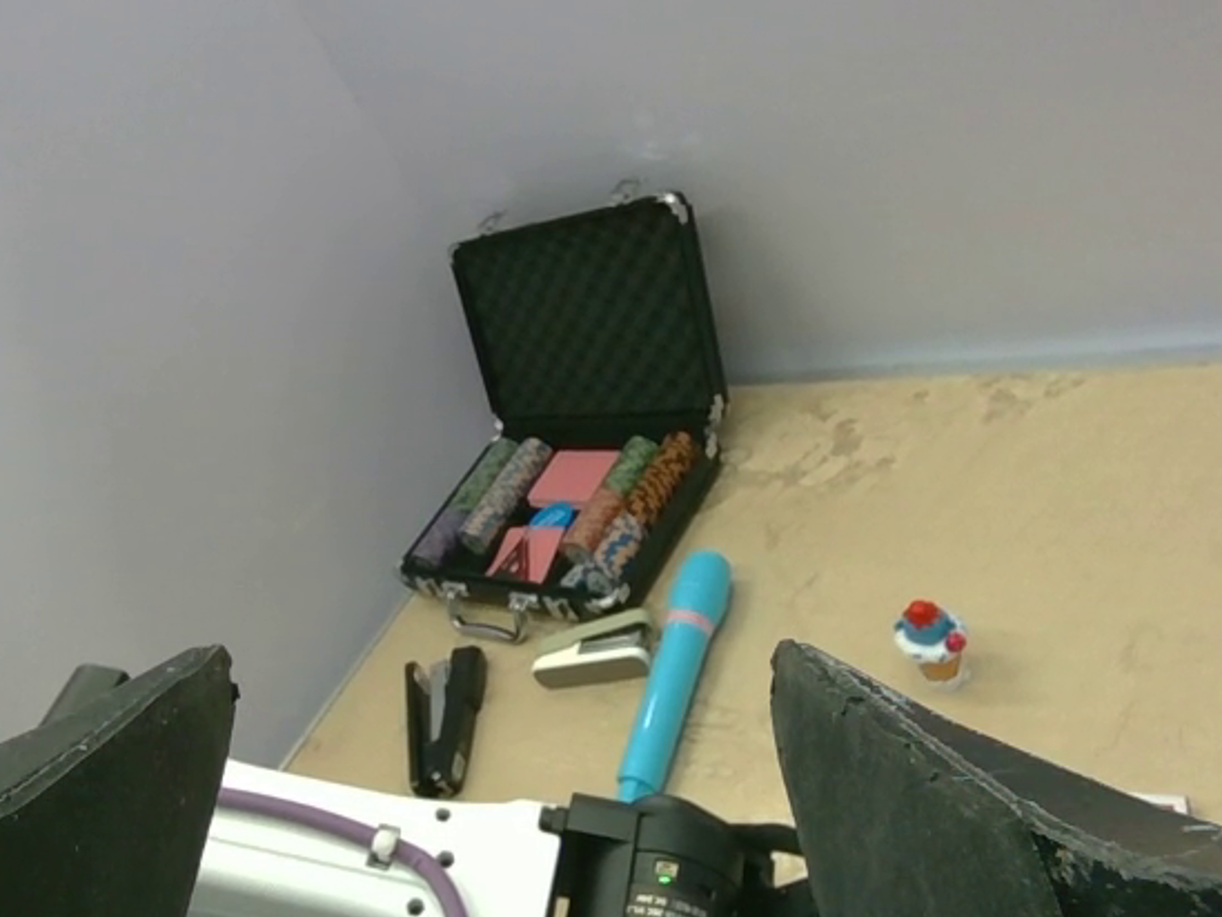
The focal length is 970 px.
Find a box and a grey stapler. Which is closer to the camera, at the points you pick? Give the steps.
Box: at (579, 283), depth ≈ 93.0 cm
Grey stapler: at (599, 651), depth ≈ 77.5 cm
Depths: 77.5 < 93.0
Closer to the camera: grey stapler
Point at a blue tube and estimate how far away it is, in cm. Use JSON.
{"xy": [697, 599], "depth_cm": 74.3}
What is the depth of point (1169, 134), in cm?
61.4
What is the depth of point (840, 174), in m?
0.764
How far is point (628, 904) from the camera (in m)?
0.313
